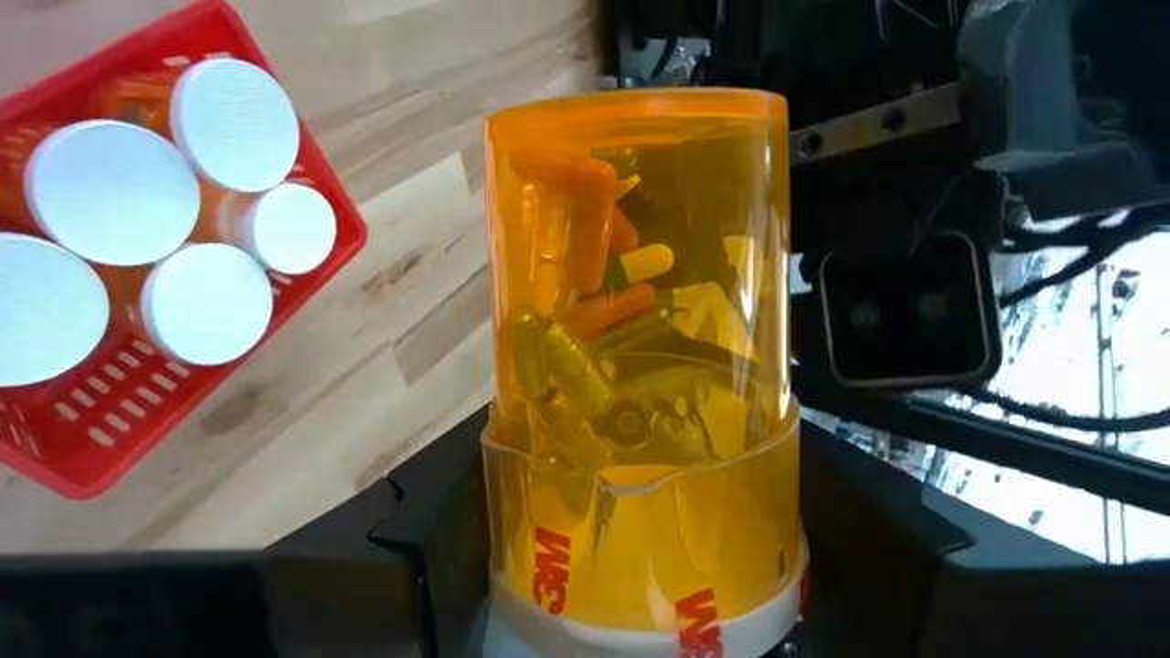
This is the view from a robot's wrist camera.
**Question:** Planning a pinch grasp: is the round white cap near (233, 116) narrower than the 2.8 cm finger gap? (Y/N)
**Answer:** N

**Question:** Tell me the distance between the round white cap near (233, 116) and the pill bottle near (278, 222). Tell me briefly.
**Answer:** Roughly 4.0 cm.

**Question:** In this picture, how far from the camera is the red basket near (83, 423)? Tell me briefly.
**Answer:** 22.6 cm or so.

